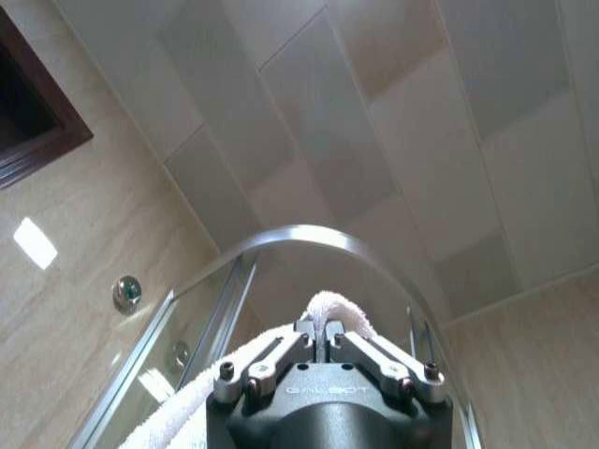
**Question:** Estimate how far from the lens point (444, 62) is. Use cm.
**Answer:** ~103.1cm

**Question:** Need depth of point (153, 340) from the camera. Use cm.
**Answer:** ~106.0cm

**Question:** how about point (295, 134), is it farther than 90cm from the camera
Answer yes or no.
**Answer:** yes

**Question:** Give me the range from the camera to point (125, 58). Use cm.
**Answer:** ~122.9cm

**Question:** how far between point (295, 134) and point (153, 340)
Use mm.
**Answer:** ~770mm

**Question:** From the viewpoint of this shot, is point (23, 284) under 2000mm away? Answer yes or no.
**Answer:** yes

